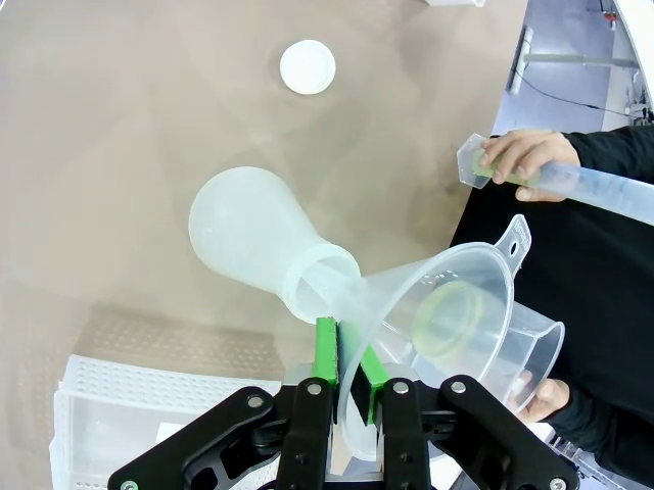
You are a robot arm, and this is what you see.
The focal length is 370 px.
Looking at this photo, what's the depth of the surface at (536, 135)? No need to be exact. Spell it out.
Thirty-four centimetres
Along the viewing direction, how far away is the surface at (615, 112)? No need to be exact. Spell it out.
Two hundred fifty-one centimetres
Determine whether the surface at (609, 97) is positioned farther from the camera than the surface at (26, 408).
Yep
Let me know whether the frosted conical flask seen at (255, 239) is farther from the camera than 10 centimetres.
Yep
